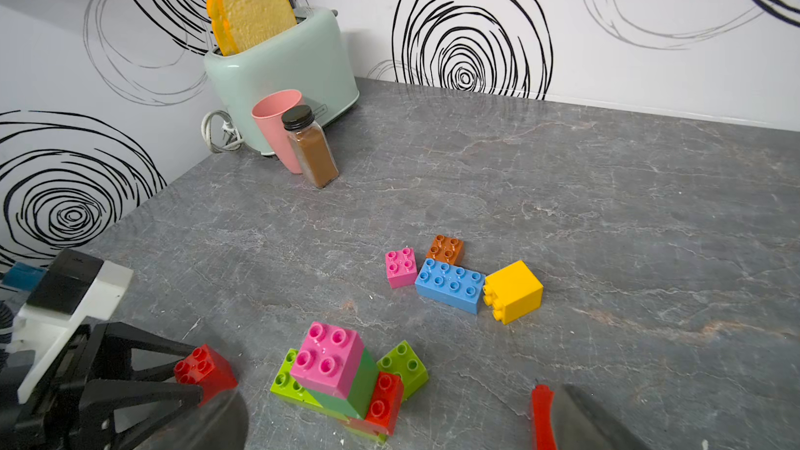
How far forward is the blue brick at column 451, row 283, measured from the fingertips along where the gripper points in mm? Roughly is fine. Write numbers in words.
=> one hundred ninety-two millimetres
